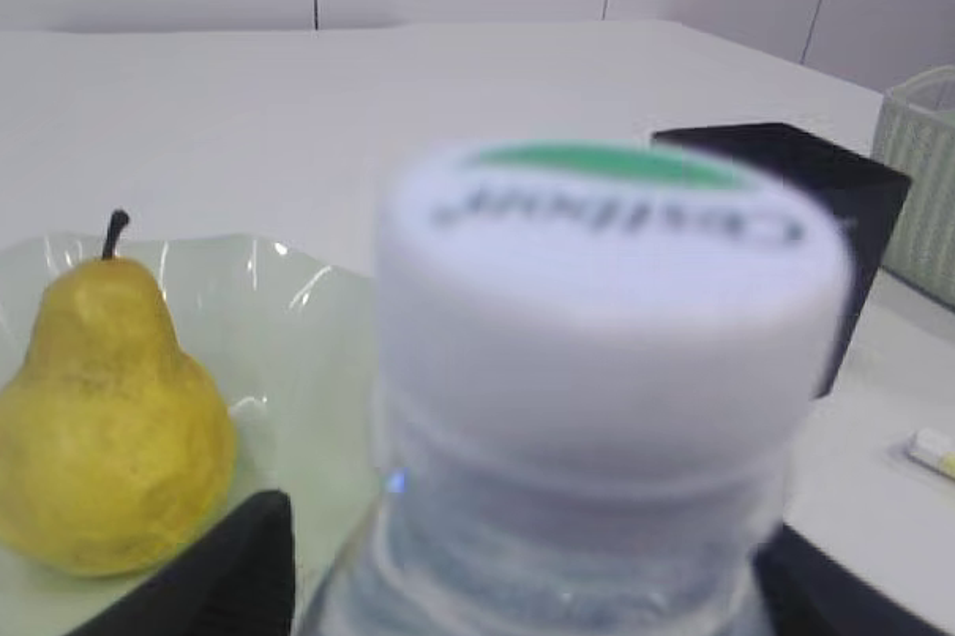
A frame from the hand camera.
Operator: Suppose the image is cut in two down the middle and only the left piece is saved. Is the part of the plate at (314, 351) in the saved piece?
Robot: yes
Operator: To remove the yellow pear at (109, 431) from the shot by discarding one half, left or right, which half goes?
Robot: left
